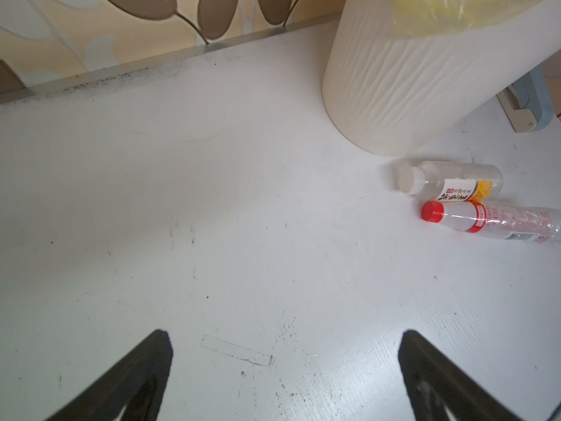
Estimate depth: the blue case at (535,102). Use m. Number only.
0.433

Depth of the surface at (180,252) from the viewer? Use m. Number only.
0.304

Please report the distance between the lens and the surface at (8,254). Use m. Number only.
0.276

